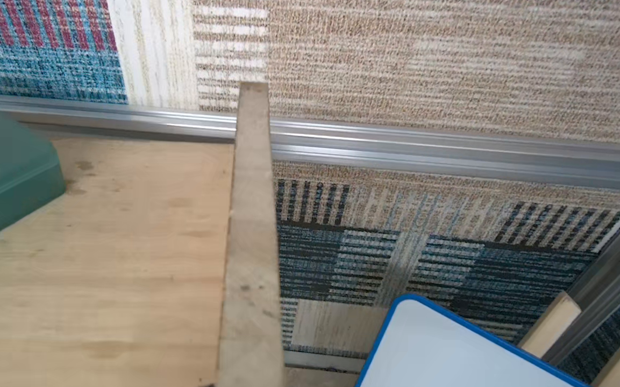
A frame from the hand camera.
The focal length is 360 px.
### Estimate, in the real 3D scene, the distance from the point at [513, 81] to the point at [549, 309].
0.188 meters

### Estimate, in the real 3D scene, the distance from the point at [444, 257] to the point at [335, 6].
0.333 meters

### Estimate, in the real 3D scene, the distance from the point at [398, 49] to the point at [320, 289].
0.328 meters

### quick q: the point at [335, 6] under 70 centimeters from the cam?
Yes

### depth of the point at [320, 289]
0.545 meters

